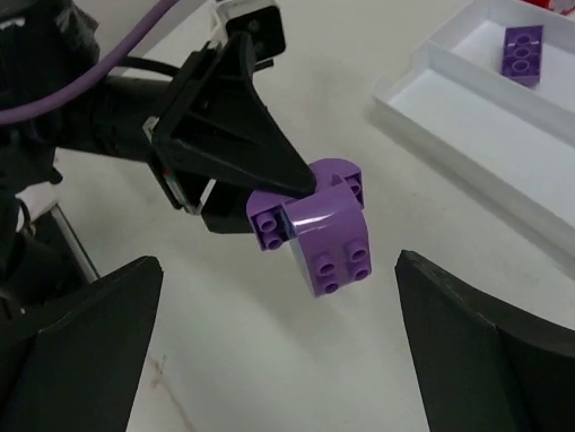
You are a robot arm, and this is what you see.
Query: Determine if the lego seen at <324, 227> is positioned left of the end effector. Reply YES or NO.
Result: NO.
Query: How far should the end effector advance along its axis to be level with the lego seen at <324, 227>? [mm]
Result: About 43 mm, forward only.
